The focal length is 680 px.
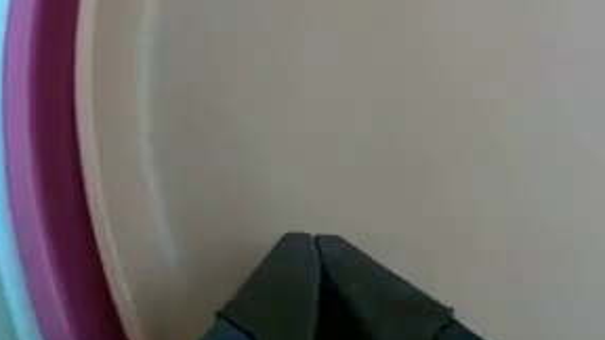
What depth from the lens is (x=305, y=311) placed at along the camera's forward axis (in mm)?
77

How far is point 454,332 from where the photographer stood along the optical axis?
7.2 centimetres

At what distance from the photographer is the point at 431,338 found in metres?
0.071

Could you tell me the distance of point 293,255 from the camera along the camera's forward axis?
9.5 cm

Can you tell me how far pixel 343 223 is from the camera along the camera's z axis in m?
0.122

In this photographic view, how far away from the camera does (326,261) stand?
93mm

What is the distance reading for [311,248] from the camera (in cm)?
9.7
